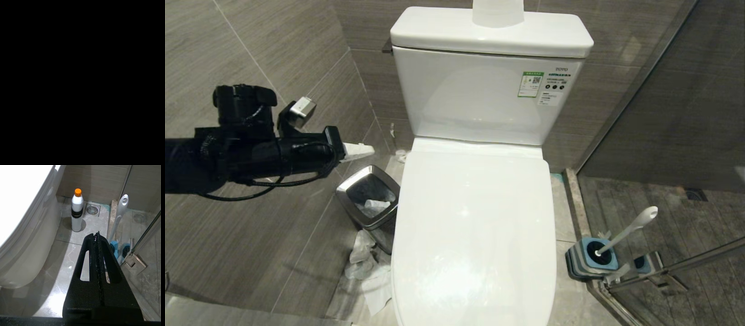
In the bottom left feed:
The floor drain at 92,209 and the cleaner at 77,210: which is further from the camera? The floor drain.
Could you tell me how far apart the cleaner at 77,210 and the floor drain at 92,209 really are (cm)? 25.1 cm.
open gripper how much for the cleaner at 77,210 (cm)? 5.9 cm.
